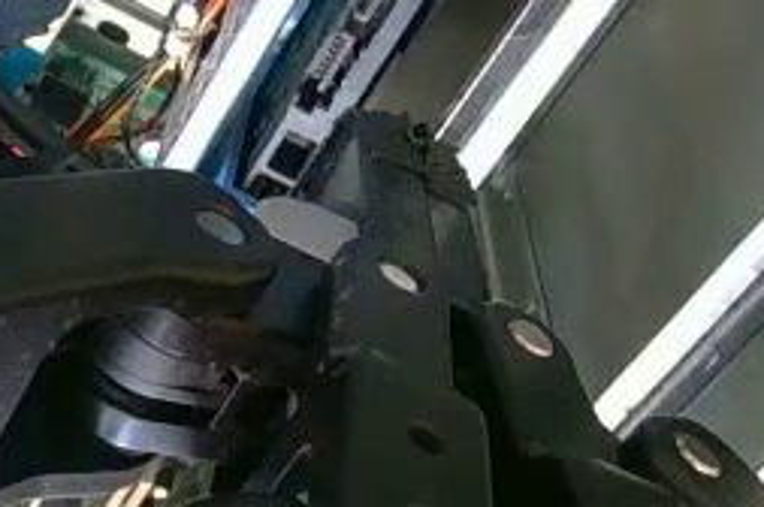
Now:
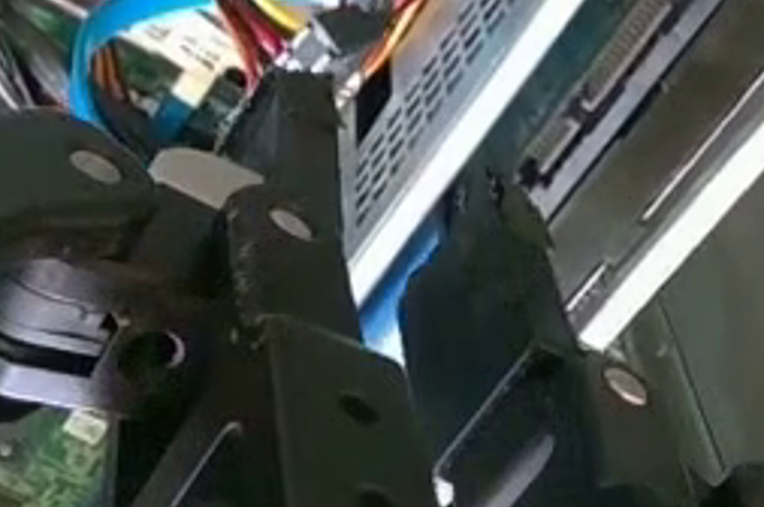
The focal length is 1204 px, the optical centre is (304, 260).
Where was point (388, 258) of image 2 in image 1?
hidden
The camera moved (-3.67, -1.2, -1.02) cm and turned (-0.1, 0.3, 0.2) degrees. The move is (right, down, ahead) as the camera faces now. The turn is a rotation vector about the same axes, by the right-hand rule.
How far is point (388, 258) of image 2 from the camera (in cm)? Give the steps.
Same point in image 1: hidden, so can't triangulate
Depth ≈ 20.9 cm
